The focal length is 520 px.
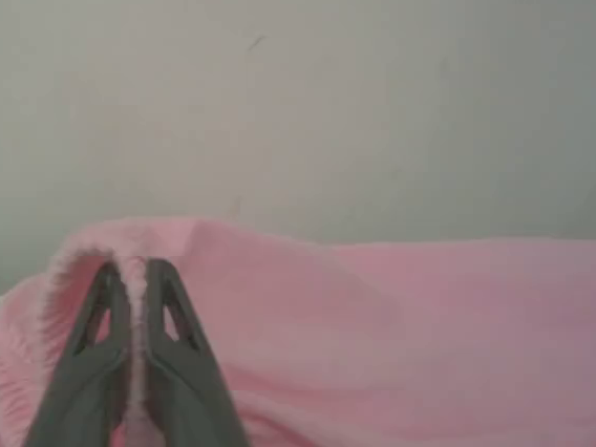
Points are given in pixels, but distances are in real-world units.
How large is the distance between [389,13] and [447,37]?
4.6 centimetres

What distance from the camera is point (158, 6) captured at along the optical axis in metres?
0.29

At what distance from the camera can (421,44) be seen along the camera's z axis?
0.36 m

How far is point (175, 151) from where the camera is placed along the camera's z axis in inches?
13.38

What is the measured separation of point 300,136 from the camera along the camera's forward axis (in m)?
0.37

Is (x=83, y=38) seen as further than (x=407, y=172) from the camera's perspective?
No

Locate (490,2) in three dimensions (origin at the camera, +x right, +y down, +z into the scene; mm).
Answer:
(118, -140, 365)

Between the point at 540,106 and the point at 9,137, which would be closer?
the point at 9,137

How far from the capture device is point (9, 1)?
0.25 meters

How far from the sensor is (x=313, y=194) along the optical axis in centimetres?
39.9

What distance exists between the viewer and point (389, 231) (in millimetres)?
445

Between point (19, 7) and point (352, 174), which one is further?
point (352, 174)

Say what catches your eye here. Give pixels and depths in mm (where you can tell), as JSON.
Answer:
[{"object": "garment", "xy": [479, 382]}, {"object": "plain pale wall", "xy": [113, 26], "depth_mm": 282}]

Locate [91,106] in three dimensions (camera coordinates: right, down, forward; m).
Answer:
(-0.125, -0.072, 0.302)

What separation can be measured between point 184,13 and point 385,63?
0.14 meters

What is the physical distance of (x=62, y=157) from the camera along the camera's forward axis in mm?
313

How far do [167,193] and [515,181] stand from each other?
0.896ft

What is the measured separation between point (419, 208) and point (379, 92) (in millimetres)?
109
